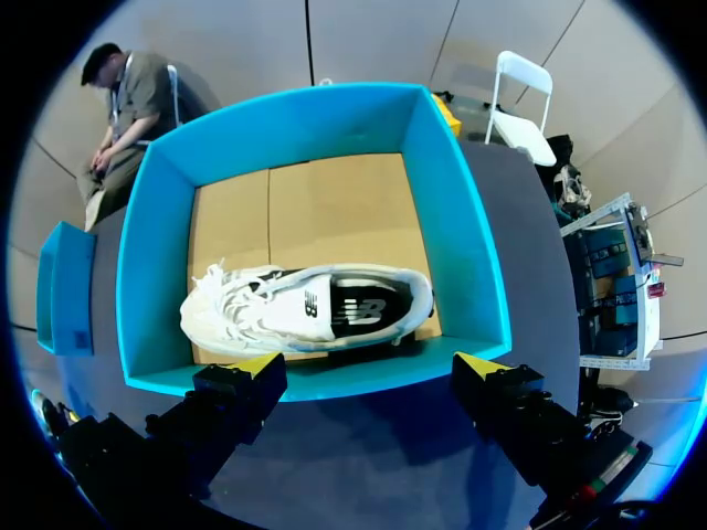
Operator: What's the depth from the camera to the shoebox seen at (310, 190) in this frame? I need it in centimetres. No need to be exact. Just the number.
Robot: 31
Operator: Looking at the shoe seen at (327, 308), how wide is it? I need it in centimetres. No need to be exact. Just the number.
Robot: 7
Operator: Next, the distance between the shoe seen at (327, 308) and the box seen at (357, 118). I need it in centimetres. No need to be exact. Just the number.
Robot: 24
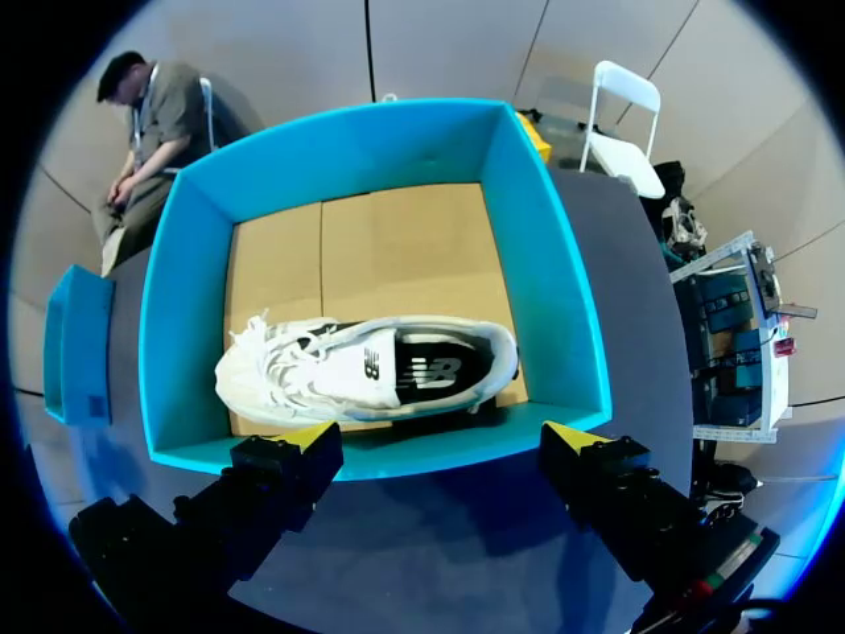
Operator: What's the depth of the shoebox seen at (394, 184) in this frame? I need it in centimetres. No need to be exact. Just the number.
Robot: 32
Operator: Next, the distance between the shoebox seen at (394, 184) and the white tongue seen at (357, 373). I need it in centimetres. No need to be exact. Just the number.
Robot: 25
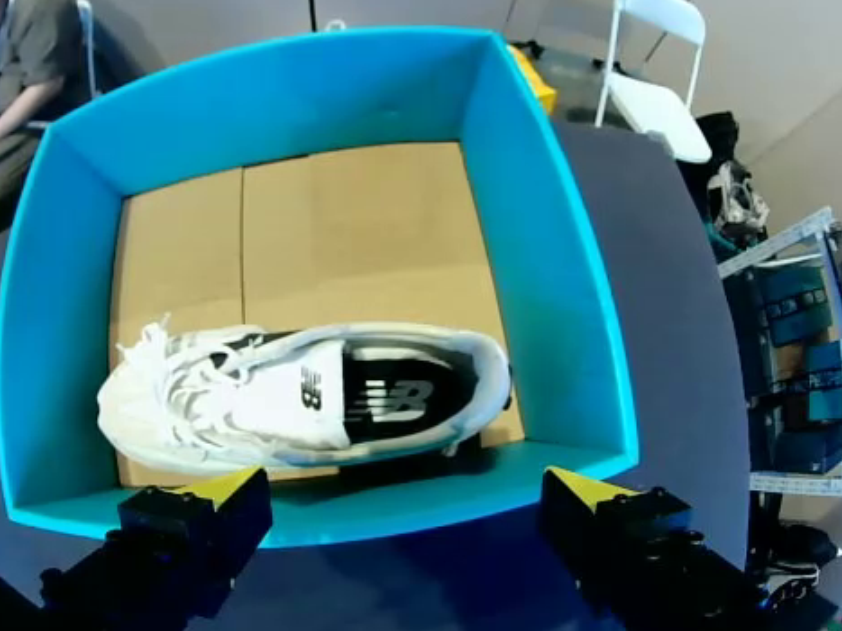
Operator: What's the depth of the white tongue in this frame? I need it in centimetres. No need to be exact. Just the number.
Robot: 18
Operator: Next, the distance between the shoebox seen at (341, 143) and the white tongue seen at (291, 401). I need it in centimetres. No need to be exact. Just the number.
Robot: 25
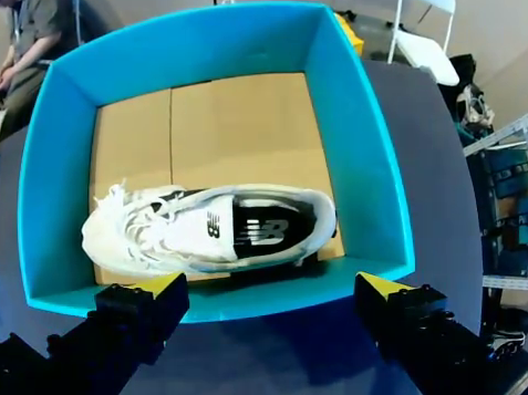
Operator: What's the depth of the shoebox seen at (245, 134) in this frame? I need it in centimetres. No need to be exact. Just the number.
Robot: 31
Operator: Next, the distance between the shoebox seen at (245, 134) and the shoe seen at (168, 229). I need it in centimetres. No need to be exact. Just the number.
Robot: 17
